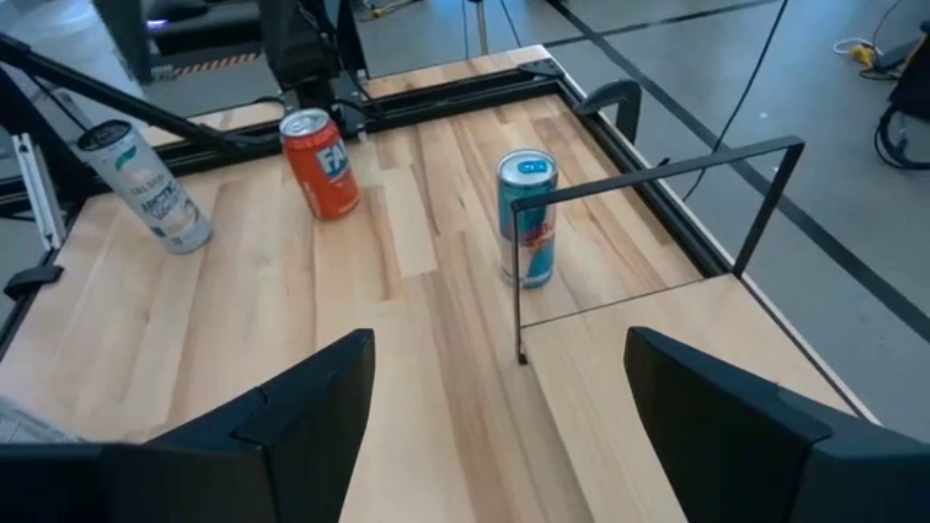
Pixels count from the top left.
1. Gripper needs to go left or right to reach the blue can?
Right.
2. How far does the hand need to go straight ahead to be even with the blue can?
309 mm.
